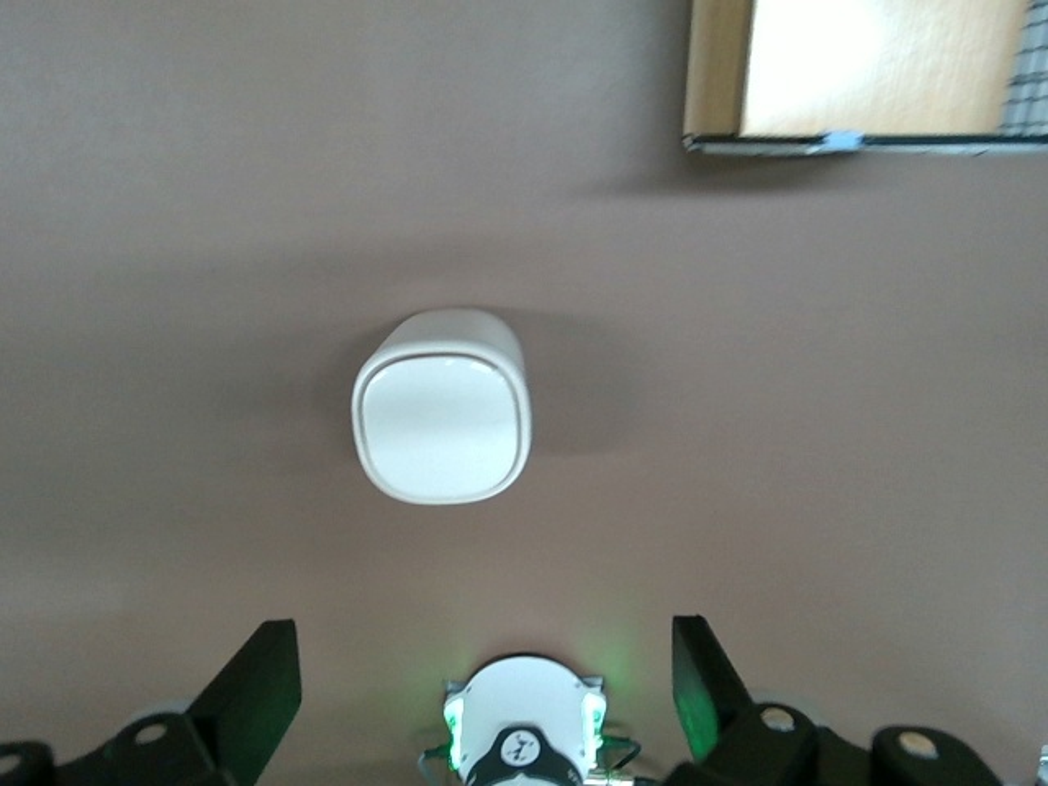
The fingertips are 446mm off the table.
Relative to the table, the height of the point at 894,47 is 160mm.
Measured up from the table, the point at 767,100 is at 159mm.
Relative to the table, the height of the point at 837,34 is 159mm.
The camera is 572mm above the table.
